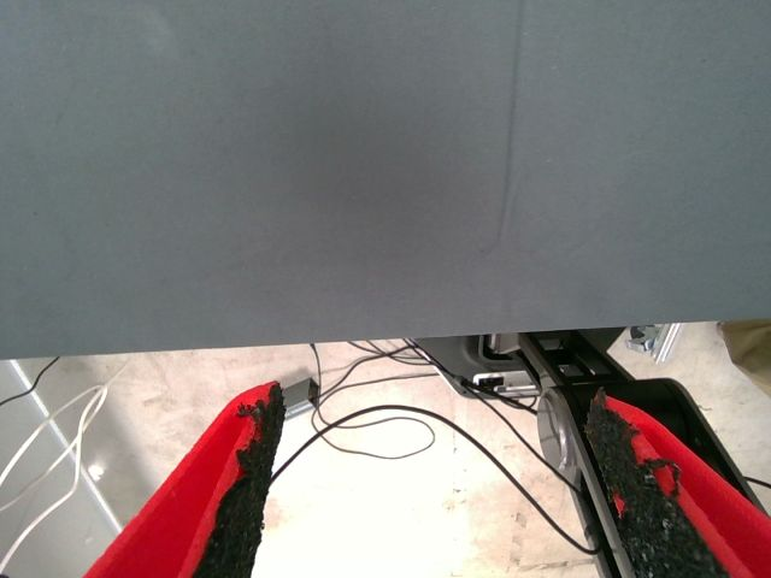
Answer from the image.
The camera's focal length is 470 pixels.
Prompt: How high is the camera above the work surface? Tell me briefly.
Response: It's 256 millimetres up.

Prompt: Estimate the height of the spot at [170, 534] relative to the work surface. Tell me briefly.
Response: It's 220 millimetres up.

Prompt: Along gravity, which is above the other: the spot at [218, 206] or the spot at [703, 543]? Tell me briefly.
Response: The spot at [703, 543] is higher.

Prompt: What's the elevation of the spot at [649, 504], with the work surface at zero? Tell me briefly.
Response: It's 213 millimetres up.

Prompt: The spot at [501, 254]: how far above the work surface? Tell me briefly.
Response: Its height is 0 millimetres.

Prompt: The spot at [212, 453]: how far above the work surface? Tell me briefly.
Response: Its height is 207 millimetres.

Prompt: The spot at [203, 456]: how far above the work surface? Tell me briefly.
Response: Its height is 208 millimetres.

